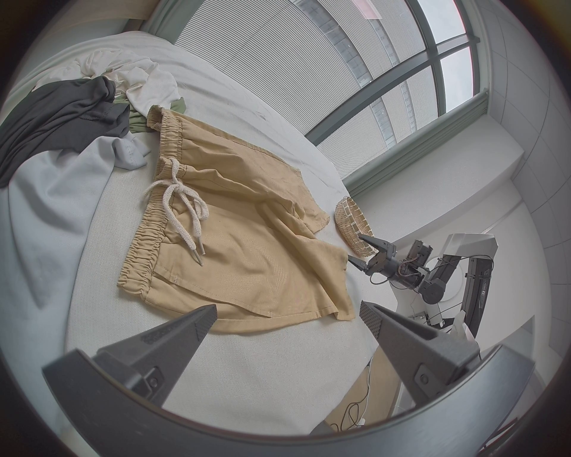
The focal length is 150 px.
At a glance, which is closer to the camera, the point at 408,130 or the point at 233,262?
the point at 233,262

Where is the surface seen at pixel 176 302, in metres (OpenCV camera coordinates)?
(-0.102, 0.069, 0.119)

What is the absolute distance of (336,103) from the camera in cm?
111.0

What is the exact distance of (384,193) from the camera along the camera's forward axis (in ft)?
5.824

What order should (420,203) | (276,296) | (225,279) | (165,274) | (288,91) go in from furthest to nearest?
(420,203), (288,91), (276,296), (225,279), (165,274)

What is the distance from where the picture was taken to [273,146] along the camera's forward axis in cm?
49.8

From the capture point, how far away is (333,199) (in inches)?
28.99

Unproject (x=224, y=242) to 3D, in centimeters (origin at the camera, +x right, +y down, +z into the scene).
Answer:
(-8.2, 1.8, 20.2)

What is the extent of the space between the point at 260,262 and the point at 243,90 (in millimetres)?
957

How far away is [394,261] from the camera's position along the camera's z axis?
338 mm

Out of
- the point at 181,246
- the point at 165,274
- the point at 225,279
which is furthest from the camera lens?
the point at 225,279

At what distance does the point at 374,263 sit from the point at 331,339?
0.745ft

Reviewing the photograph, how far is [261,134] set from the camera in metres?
0.475

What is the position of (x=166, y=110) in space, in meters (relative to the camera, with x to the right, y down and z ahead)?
(-0.179, -0.179, 0.160)

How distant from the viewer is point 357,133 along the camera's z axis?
1284mm

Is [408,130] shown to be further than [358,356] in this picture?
Yes

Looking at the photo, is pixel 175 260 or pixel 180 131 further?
pixel 180 131

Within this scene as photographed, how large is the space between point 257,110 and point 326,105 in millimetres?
890

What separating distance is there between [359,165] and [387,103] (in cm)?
77.1

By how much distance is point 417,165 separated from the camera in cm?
150.5

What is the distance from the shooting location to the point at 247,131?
41.6 cm

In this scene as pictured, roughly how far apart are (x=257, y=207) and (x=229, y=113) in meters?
0.365

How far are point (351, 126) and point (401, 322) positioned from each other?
1.639 m
